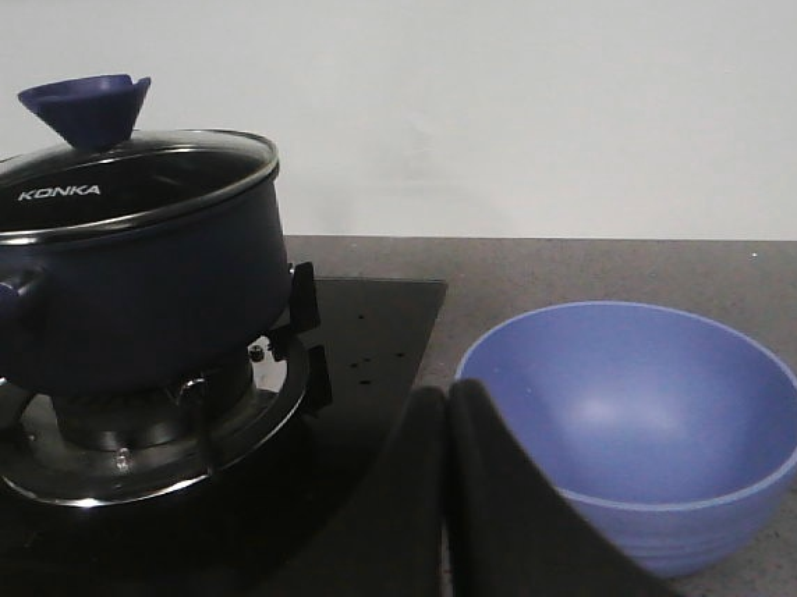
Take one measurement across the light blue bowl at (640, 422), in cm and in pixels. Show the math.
Physical span ≈ 14.6 cm
Opposite edges: (550, 306), (765, 522)
Span in pixels = sqrt((765 - 550)^2 + (522 - 306)^2) = 305 px
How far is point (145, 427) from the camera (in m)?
0.369
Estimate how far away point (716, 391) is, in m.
0.338
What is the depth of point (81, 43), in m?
0.612
